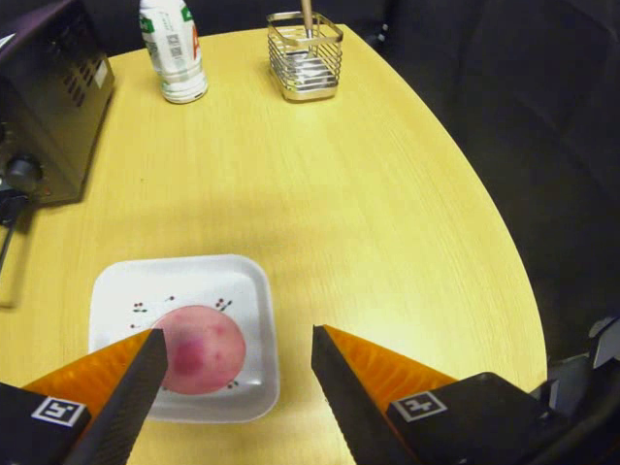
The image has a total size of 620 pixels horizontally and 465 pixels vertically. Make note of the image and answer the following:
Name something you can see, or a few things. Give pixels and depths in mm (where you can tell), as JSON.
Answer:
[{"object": "white square plate", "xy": [156, 293], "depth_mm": 245}, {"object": "white bottle", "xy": [172, 40], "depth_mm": 271}, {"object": "wire holder", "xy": [304, 55]}, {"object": "wooden table", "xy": [351, 212], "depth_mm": 298}]

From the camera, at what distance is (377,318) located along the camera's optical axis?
0.833 feet

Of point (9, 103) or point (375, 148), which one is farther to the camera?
point (375, 148)

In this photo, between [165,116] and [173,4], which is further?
[165,116]

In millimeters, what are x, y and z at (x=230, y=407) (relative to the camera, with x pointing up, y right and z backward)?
(-158, -52, -207)

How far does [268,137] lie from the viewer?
336mm

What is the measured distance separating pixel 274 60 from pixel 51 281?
40.8 centimetres

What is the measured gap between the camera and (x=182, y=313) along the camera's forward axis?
0.237 meters

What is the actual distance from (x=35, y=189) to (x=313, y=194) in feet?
0.928

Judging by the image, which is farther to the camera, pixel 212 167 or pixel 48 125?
pixel 212 167

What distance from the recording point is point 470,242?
0.290m

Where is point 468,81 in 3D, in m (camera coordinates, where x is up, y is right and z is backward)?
(0.406, 0.421, -0.637)

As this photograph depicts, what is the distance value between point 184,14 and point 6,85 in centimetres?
22.3

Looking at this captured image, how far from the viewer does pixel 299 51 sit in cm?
37.4

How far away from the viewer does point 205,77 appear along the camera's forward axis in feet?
1.163

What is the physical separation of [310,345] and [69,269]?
9.50 inches

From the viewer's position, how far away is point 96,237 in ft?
0.868

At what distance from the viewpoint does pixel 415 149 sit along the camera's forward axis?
34.1 centimetres
